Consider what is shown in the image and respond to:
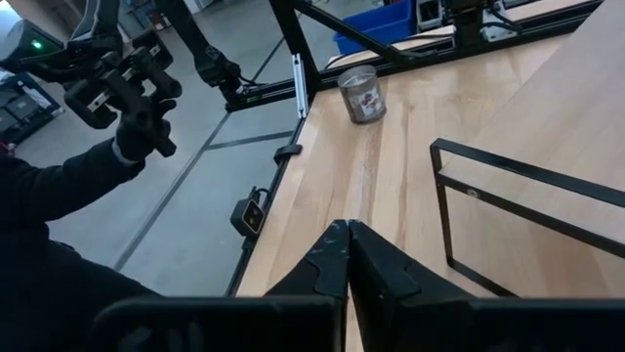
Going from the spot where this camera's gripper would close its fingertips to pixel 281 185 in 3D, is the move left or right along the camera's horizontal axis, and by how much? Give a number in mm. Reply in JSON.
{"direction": "left", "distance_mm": 70}

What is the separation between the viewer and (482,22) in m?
0.633

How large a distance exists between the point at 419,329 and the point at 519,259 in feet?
1.198

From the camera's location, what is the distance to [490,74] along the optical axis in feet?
1.949

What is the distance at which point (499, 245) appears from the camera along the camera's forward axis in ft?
1.180

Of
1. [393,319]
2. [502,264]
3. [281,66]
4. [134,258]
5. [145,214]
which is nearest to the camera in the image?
[393,319]

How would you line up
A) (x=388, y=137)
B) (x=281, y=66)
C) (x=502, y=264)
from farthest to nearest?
1. (x=281, y=66)
2. (x=388, y=137)
3. (x=502, y=264)

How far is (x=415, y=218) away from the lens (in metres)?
0.431

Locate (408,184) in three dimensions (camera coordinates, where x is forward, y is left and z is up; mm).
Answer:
(479, -144, -8)

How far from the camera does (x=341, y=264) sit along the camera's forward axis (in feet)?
0.236

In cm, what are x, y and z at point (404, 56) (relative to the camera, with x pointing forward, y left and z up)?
(70.6, -20.4, 27.5)

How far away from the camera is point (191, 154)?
9.249 feet

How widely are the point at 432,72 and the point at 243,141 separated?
212.4cm

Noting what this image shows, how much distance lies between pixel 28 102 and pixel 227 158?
465.2 centimetres

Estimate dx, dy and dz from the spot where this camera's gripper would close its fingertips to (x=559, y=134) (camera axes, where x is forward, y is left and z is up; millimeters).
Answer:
(151, -194, 56)

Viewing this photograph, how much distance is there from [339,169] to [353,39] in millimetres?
326

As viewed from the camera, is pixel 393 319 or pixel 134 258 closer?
pixel 393 319

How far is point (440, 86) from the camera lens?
24.71 inches

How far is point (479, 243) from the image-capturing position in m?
0.371

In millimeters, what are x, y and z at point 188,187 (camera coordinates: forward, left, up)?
(2422, 956, -61)

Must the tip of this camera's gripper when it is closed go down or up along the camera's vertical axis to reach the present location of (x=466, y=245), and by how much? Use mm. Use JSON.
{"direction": "down", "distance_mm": 61}

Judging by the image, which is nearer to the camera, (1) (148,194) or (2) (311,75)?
(2) (311,75)

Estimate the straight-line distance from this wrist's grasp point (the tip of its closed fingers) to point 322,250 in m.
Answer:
0.031

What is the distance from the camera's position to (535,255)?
1.105 ft

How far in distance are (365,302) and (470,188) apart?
21.4 centimetres

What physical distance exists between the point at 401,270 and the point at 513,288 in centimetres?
32.9

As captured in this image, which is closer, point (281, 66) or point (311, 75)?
point (311, 75)
